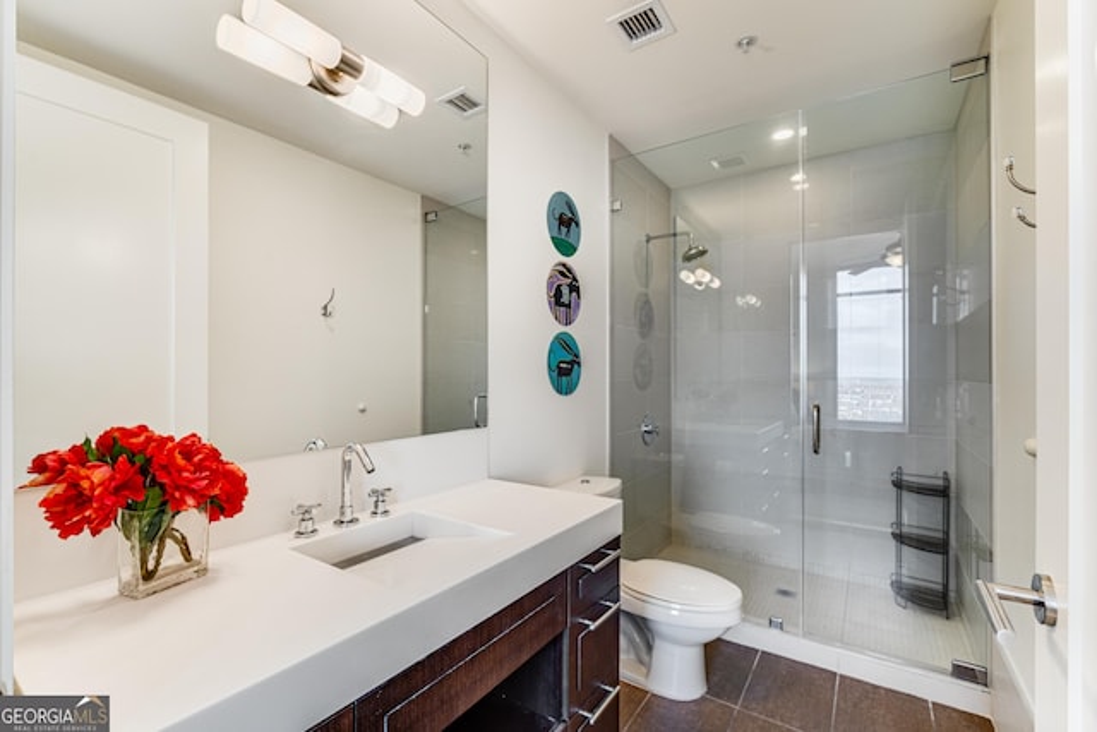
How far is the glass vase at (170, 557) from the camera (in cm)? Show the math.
Edges: (118, 570), (210, 540)
Actual size ≈ 17.7 cm
Size in pixels = √((210 - 118)² + (570 - 540)²) = 97 px
Focal length ≈ 470 px
Distance = focal length × actual size / size in pixels = 470 × 17.7 / 97 = 85.8 cm
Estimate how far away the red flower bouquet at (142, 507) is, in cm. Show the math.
Edges: (21, 487), (248, 487)
Actual size ≈ 40.2 cm
Size in pixels = 248 - 21 = 227 px
Distance = focal length × actual size / size in pixels = 470 × 40.2 / 227 = 83.2 cm
